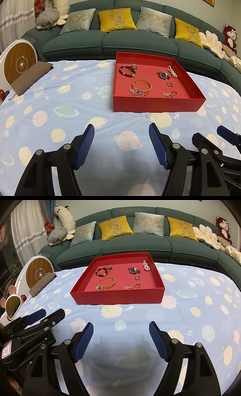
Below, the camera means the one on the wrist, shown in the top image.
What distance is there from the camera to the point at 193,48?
2.645ft

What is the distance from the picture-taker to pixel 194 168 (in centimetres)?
5.3

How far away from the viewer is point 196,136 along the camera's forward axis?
0.102 meters

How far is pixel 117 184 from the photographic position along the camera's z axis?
12.6cm

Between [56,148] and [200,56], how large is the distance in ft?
4.116

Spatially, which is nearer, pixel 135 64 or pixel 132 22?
pixel 135 64

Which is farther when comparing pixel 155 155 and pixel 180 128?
pixel 180 128

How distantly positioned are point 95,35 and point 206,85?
3.167 feet

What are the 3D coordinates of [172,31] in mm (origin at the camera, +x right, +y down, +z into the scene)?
(675, -877, 1026)

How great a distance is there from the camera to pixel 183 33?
0.940m

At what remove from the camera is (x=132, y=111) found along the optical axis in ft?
0.764

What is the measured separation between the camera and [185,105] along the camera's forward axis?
0.715 ft

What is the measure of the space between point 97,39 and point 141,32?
1.613 ft

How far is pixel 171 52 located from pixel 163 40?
148 millimetres

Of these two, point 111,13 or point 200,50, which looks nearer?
point 200,50

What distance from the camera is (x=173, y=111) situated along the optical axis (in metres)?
0.236

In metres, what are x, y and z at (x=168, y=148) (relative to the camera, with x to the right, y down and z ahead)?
(0.040, 0.042, 0.073)

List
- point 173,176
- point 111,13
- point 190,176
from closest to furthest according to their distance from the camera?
point 173,176, point 190,176, point 111,13

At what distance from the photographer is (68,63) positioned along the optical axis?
39.7cm

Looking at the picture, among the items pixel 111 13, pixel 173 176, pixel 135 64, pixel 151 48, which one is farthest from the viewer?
pixel 111 13

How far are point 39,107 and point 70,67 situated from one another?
201 mm

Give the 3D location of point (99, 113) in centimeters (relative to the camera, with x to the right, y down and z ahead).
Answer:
(-4.7, 3.5, 22.8)

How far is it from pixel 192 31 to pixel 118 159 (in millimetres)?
1577
